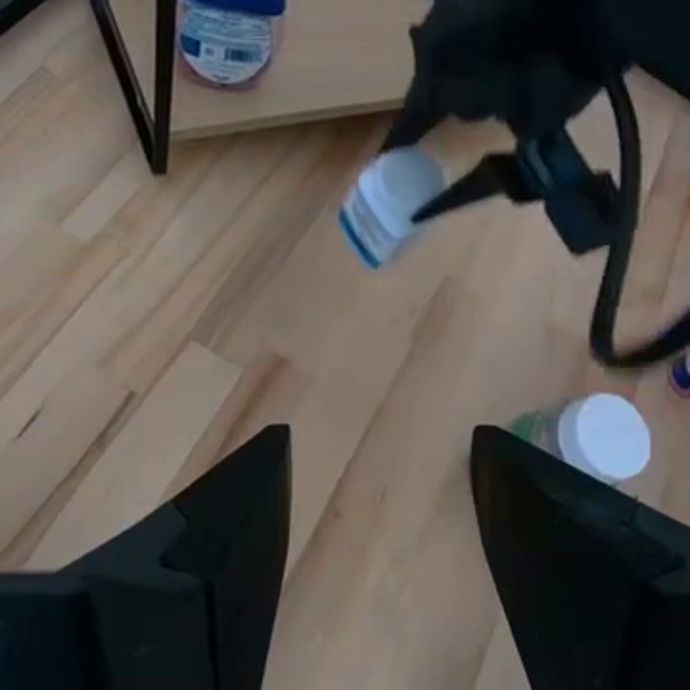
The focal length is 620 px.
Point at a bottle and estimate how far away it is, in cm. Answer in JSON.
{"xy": [390, 202], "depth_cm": 35.3}
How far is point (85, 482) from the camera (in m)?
0.370
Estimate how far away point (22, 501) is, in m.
0.357
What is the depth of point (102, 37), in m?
0.485
